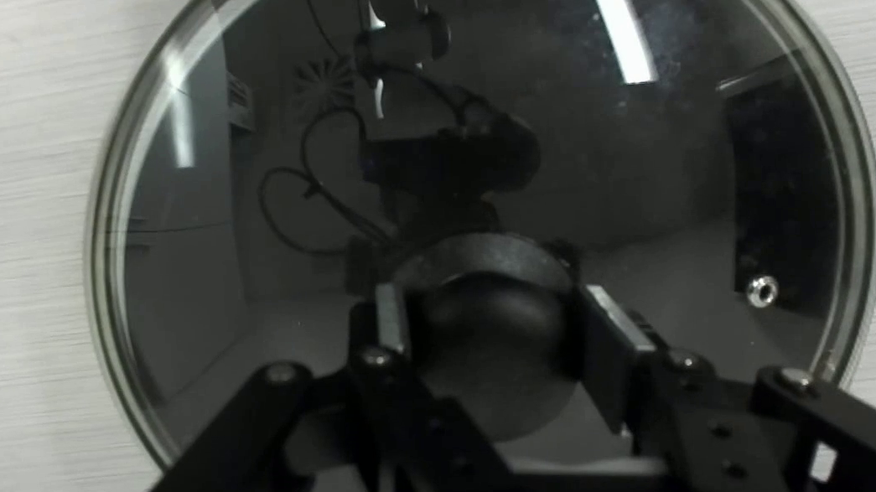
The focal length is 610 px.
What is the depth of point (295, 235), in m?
0.224
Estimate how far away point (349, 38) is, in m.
0.206
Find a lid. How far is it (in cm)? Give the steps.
Pixel: (590, 102)
Edge pixels: (91, 223), (864, 127)
Span in pixels = √((864 − 91)² + (223 − 127)²) = 779 px
Real span ≈ 25.1 cm
Distance = focal length × real span ÷ span in pixels = 610 × 25.1 ÷ 779 = 19.7 cm
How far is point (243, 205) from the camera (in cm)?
22.0
